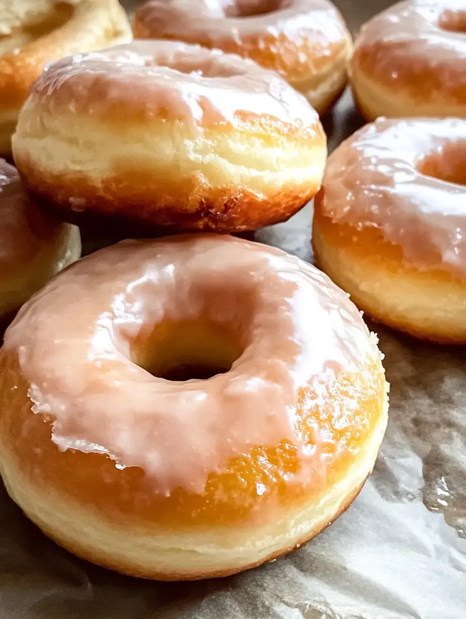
Q: What distance is the glazed doughnut near (x=169, y=140) from the camera at?
A: The glazed doughnut near (x=169, y=140) sits about 26.8 cm away.
Q: Measure the glazed doughnut near (x=169, y=140) for me, longest side.
A: Around 8.8 cm, longest side.
